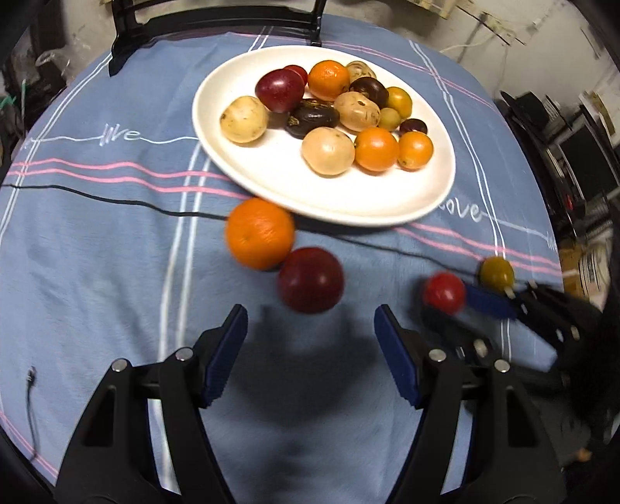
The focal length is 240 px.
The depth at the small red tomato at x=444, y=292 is 128 millimetres.
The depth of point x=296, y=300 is 131 millimetres.
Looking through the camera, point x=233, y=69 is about 190 millimetres away.
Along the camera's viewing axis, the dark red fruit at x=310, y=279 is 128 millimetres out.
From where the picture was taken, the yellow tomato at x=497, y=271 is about 168 millimetres away.
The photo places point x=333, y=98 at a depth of 209 millimetres.
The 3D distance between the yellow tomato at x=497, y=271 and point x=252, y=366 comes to 219 millimetres.
